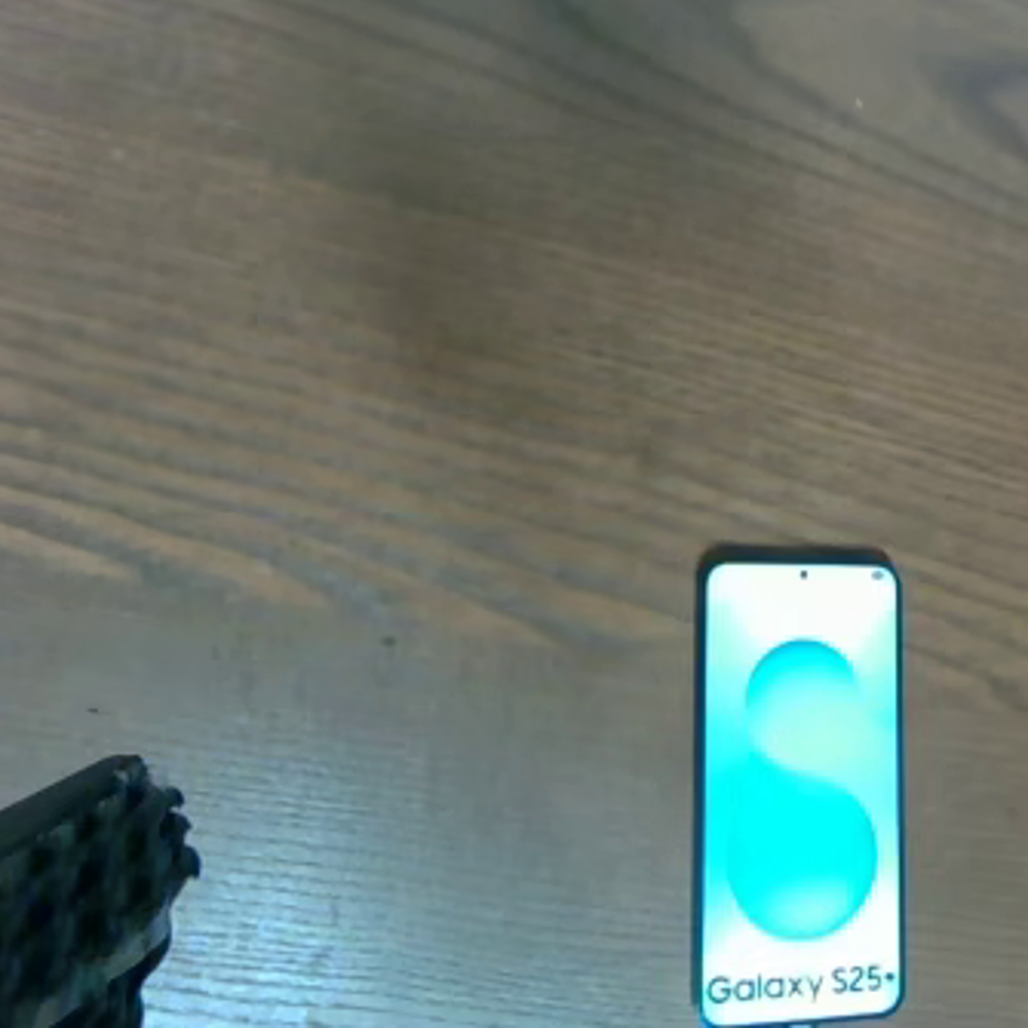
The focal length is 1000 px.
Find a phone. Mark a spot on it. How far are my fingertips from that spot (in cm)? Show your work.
Where the fingertips would meet: pixel (649, 829), depth: about 9.5 cm
Phone: pixel (796, 817), depth: about 34.5 cm
Forward = object depth - fingertip depth = 34.5 - 9.5 = 25.0 cm
Right of the fingertips: about 4.8 cm
Down from the fingertips: about 8.4 cm
Total distance = sqrt(forward^2 + right^2 + down^2) = sqrt(25.0^2 + 4.8^2 + 8.4^2) = 26.8 cm
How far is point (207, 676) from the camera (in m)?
0.312
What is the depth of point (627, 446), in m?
0.354
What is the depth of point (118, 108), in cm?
32.6
